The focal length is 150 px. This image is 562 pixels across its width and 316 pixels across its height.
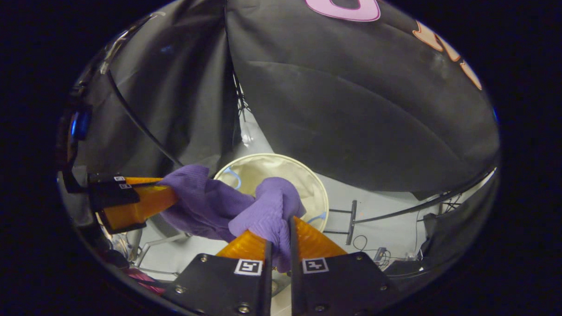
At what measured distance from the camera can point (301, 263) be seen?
65mm

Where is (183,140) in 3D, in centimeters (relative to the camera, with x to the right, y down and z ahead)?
(-48.0, -9.8, 61.3)

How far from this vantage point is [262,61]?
1.593 ft

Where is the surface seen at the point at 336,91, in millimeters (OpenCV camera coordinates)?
(196, -266, 448)

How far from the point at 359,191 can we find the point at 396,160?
0.336 metres

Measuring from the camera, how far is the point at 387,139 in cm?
46.1

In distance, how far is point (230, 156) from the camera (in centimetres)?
77.9

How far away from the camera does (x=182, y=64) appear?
1.096 feet

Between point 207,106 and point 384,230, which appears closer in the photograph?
point 207,106

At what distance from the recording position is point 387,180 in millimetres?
597

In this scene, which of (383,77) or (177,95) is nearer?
(383,77)

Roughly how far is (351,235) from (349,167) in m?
0.425

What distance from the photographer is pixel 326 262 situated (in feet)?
0.201

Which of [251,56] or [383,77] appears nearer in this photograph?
[383,77]

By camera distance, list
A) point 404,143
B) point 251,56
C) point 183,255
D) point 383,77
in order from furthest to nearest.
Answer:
1. point 183,255
2. point 251,56
3. point 404,143
4. point 383,77

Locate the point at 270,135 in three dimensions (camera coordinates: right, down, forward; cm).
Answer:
(-5.4, -12.9, 74.5)

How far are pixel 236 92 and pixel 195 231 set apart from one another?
2.293 ft

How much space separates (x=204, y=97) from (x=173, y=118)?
0.180 metres

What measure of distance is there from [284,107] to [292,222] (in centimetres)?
55.9

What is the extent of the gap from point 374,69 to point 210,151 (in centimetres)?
81.2

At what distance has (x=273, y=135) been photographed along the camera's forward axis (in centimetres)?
73.4

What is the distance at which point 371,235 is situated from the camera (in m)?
0.621

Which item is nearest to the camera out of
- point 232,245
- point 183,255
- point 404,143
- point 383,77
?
point 232,245
